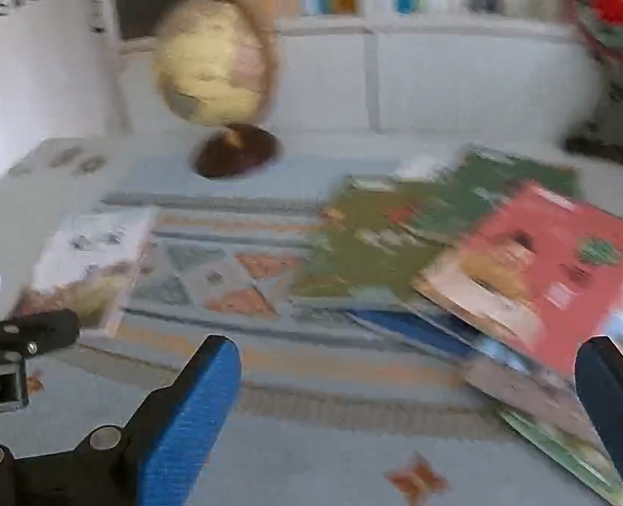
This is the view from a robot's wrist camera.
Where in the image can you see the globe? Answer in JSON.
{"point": [215, 63]}
